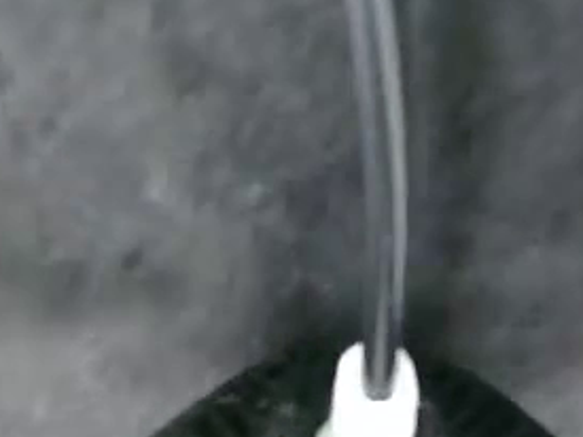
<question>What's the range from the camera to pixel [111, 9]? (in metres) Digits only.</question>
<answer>0.077</answer>
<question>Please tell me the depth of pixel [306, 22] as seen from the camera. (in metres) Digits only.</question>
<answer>0.076</answer>
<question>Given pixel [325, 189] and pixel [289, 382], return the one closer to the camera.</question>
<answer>pixel [325, 189]</answer>
